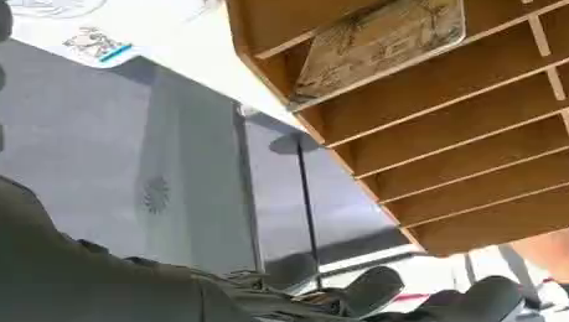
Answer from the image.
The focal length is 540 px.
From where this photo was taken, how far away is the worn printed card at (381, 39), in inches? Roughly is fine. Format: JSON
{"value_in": 6}
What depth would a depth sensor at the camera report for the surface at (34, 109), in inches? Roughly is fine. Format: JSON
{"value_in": 83}
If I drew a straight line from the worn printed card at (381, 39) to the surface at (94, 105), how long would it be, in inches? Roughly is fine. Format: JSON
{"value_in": 82}
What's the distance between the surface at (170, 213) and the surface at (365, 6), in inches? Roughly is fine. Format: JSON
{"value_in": 50}
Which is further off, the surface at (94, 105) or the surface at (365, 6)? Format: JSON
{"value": "surface at (94, 105)"}
